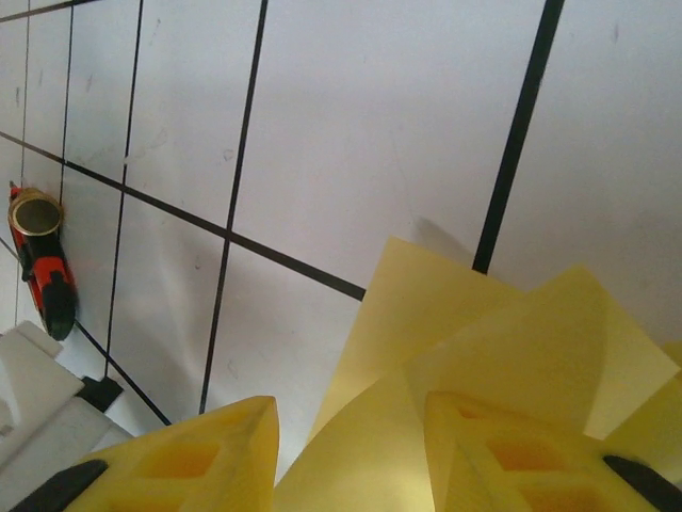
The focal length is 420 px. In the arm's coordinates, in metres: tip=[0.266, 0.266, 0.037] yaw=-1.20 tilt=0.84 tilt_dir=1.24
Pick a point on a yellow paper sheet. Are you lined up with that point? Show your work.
Yellow paper sheet: pixel (422, 296)
Where the gripper would land, going straight down: (381, 403)
Gap right in the picture: about 0.008 m
Gap up in the picture: about 0.026 m
Picture right, in the arm's axes = (cos(yaw), sin(yaw)) = (cos(-1.20), sin(-1.20)) = (0.362, -0.932)
Picture up, in the arm's axes = (-sin(yaw), cos(yaw)) = (0.932, 0.362)
Move = gap right * picture right + gap up * picture up = 0.008 * (0.362, -0.932) + 0.026 * (0.932, 0.362) = (0.027, 0.002) m
New position = tip + move = (0.266, 0.266) + (0.027, 0.002) = (0.293, 0.268) m
Distance to move = sqrt(0.027^2 + 0.002^2) = 0.027 m
Lined up (within 0.02 m)? 0.027 >= 0.02, so no
